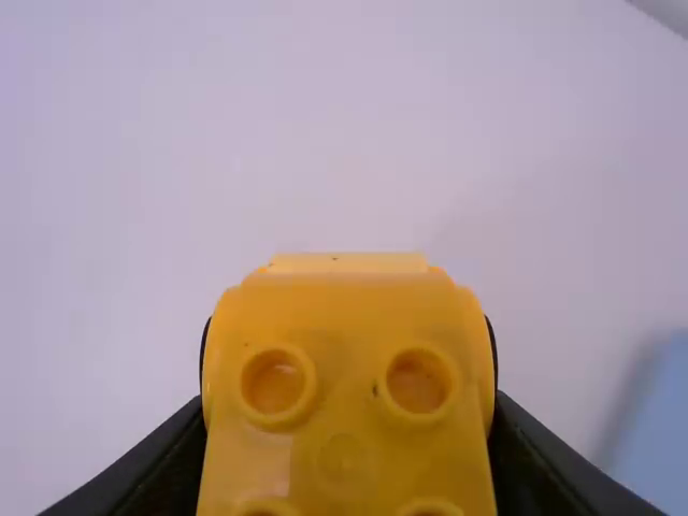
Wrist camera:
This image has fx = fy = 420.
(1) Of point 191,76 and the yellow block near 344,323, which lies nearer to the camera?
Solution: the yellow block near 344,323
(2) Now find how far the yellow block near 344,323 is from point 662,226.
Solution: ~25.2 cm
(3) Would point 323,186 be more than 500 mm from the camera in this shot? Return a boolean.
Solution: false
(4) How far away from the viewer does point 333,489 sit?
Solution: ~6.1 cm
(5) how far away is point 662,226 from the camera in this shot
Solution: ~24.1 cm
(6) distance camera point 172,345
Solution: ~18.7 cm
